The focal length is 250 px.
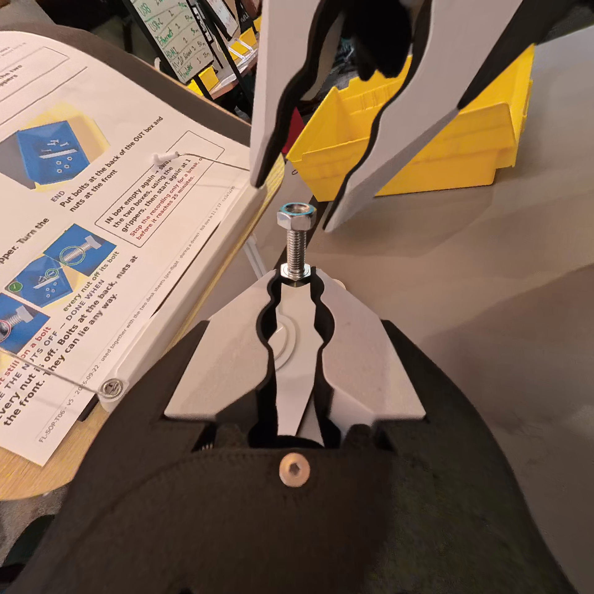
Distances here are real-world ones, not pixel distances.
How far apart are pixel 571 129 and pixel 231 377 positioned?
485 millimetres

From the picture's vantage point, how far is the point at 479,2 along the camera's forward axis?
0.075 metres

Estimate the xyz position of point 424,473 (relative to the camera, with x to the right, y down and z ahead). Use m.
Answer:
(0.025, 0.034, 0.049)

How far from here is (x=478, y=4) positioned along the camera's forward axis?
0.076 metres

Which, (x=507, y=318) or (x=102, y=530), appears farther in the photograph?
(x=507, y=318)

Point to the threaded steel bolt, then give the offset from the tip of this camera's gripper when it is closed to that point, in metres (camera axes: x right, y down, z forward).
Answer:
(294, 254), offset (-0.001, -0.006, -0.027)

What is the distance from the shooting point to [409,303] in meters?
0.284

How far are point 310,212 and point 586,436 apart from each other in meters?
0.243

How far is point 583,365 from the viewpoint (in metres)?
0.192

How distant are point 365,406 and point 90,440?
184 millimetres

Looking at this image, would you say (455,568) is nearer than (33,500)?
Yes

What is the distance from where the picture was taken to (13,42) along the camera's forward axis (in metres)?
0.228

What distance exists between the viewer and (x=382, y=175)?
103mm

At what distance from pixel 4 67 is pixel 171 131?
14.2 centimetres

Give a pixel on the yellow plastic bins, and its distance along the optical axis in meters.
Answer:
(448,156), 0.302 meters

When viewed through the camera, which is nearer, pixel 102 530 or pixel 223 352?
pixel 102 530

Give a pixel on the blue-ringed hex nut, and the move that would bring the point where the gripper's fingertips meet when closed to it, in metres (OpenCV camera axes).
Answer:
[297, 216], offset (0.000, -0.021, -0.041)

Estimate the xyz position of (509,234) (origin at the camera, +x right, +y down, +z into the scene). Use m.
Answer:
(0.233, -0.069, 0.273)

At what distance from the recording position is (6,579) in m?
0.983

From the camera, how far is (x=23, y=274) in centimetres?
17.1
